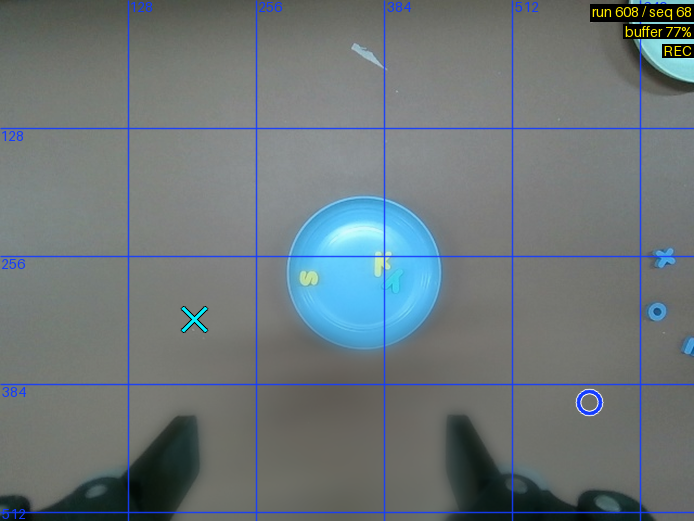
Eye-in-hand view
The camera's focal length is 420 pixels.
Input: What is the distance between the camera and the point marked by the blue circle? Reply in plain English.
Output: From the look of it, the point marked by the blue circle is 58.2 centimeters from the camera.
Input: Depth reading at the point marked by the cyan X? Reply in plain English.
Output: Looking through the camera, the point marked by the cyan X is about 56.4 centimeters away.
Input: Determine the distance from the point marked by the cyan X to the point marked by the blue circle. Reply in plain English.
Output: The estimated distance from the point marked by the blue circle to the point marked by the cyan X is 55.6 centimeters.
